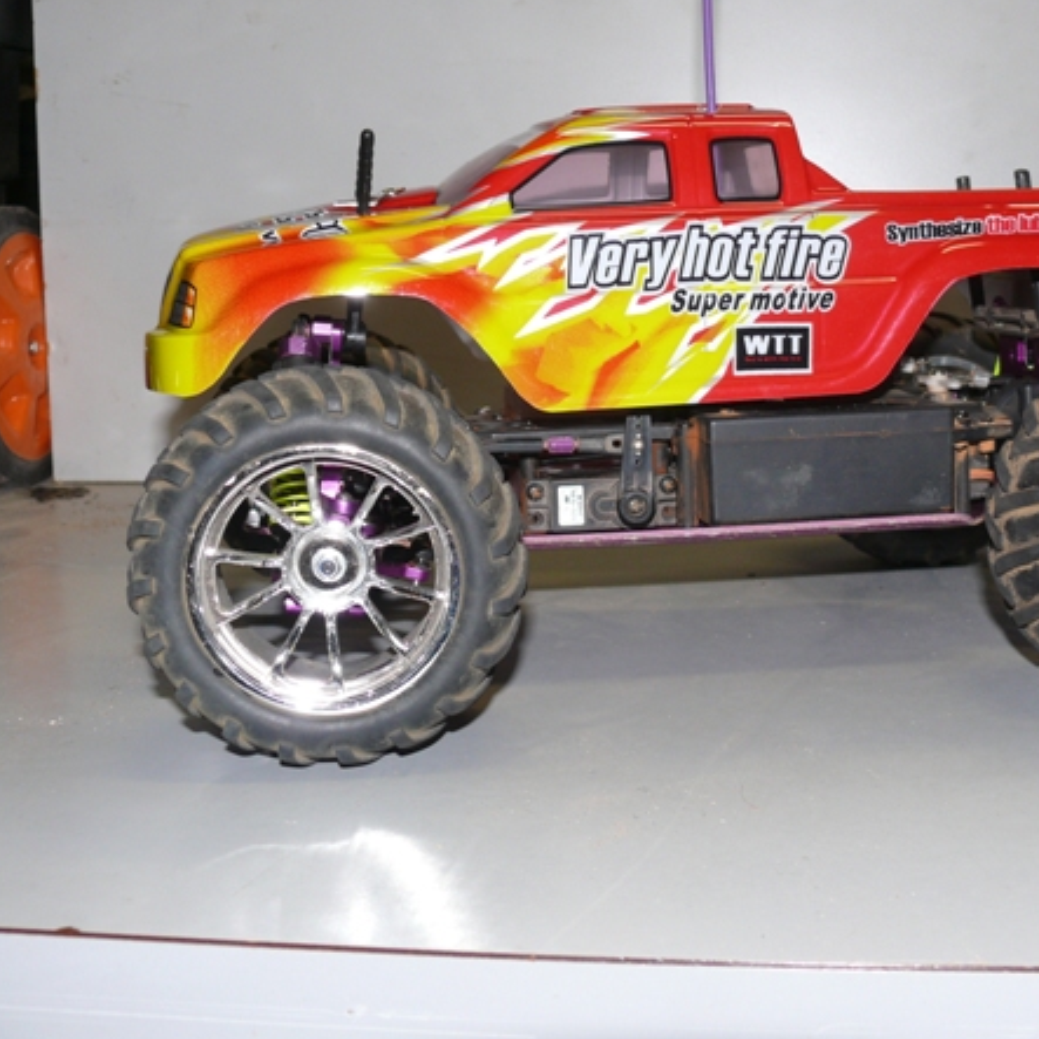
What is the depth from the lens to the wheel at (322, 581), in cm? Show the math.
Opposite edges: (185, 579), (461, 579)
Actual span parallel to the image plane ~ 8.1 cm
Span in the image = 461 - 185 = 276 px
Focal length ~ 1650 px
Distance from the camera = focal length * actual span / span in the image = 1650 * 8.1 / 276 = 48.4 cm
